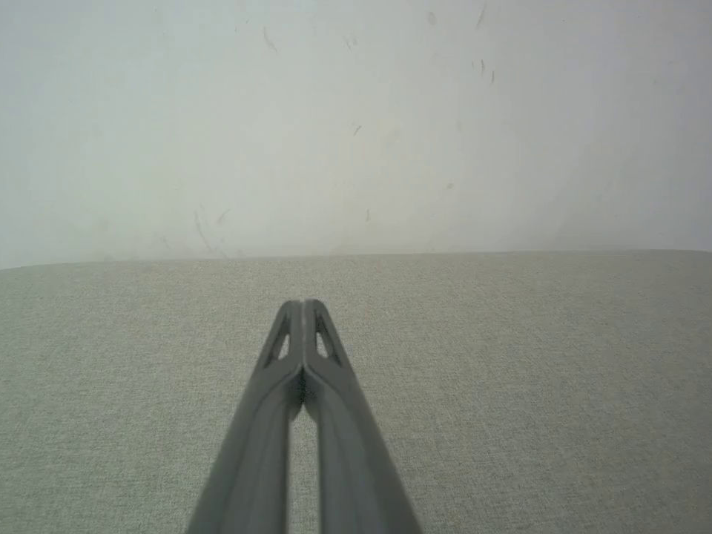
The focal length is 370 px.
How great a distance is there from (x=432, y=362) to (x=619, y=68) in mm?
533

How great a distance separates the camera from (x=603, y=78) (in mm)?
536

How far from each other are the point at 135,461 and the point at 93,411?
0.055m

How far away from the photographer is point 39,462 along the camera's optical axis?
193 millimetres

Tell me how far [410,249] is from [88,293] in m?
0.476

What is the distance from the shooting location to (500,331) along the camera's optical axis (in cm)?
32.5

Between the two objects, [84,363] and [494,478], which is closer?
[494,478]

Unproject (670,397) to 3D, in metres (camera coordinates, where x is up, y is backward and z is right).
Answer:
(-0.092, -0.276, 0.222)

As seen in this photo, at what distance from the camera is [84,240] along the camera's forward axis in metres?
0.534

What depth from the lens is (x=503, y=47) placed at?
1.603 feet

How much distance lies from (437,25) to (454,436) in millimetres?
467

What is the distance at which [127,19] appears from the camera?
1.281 ft

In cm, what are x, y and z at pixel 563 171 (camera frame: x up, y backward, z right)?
(15.2, -61.1, 32.8)

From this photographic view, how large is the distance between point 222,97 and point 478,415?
0.458m

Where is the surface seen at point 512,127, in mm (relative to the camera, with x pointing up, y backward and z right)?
(205, -554, 227)

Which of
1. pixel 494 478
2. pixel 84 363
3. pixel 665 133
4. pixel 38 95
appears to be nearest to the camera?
pixel 494 478

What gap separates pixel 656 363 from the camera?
30.5 cm

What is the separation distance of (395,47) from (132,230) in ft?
1.526

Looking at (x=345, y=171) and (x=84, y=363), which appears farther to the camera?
(x=345, y=171)

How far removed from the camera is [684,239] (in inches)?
29.17

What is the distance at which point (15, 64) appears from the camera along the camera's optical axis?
38.9cm

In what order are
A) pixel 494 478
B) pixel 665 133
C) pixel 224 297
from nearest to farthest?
pixel 494 478, pixel 224 297, pixel 665 133

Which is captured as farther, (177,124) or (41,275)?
(177,124)
